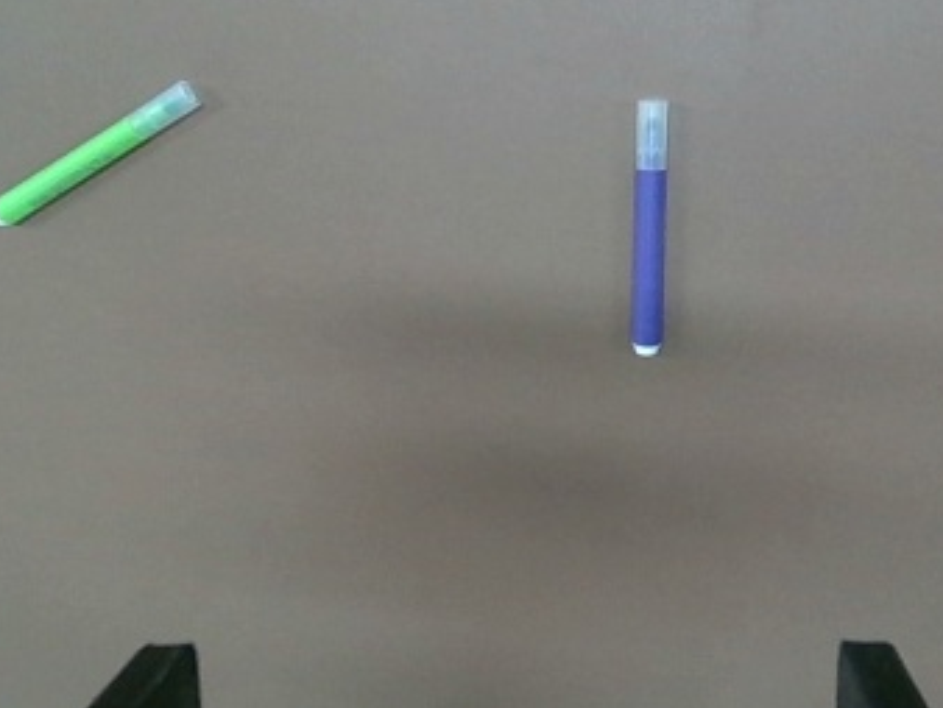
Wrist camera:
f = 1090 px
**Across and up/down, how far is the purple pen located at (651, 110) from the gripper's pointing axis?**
right by 4.1 cm / up by 10.4 cm

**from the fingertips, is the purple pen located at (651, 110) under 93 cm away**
yes

